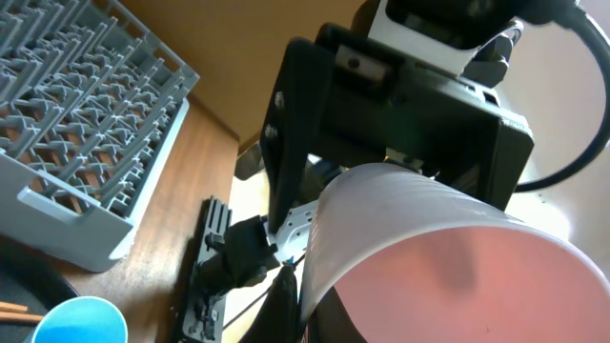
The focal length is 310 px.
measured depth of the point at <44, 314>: 32.9 centimetres.
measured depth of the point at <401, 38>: 14.3 centimetres.
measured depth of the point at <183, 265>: 51.6 centimetres.
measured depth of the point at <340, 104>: 15.4 centimetres.
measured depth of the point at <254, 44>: 75.9 centimetres.
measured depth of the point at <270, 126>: 15.3 centimetres.
